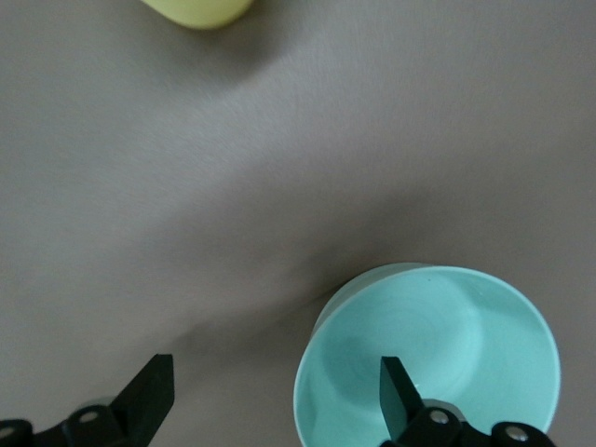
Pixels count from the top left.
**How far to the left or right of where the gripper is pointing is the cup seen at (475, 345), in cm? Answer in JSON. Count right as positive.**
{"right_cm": 10.9}

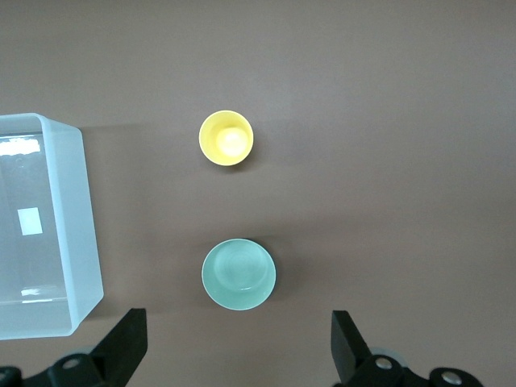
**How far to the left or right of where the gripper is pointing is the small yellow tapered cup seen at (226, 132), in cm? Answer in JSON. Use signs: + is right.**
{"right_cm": -4.6}

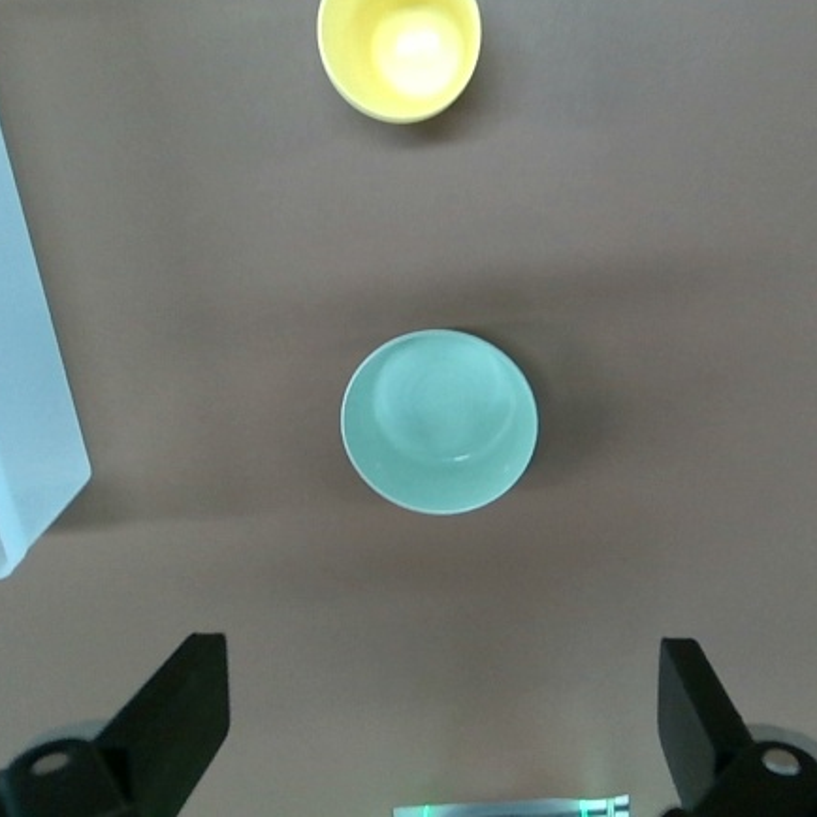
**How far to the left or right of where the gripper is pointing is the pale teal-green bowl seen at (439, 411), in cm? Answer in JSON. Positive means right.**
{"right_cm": -2.7}

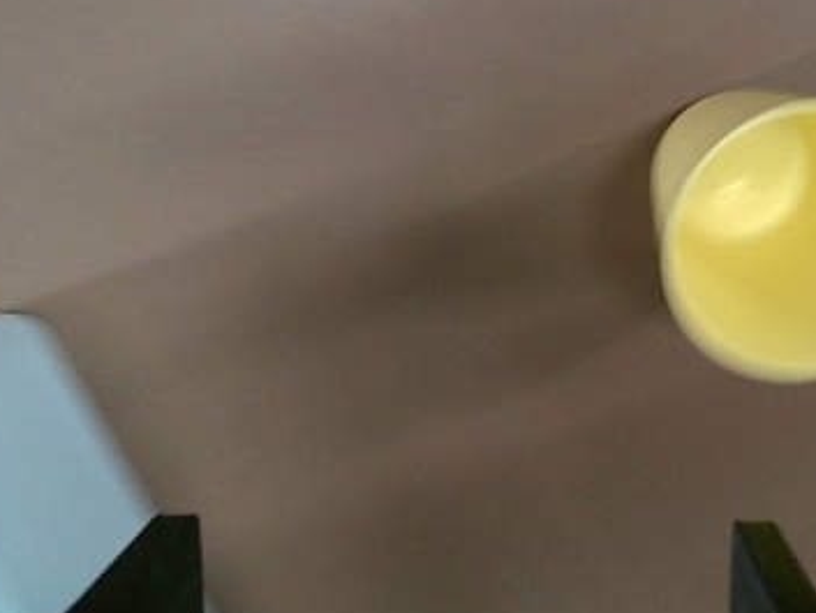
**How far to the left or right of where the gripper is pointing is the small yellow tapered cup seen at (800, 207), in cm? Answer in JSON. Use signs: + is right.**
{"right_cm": 10.7}

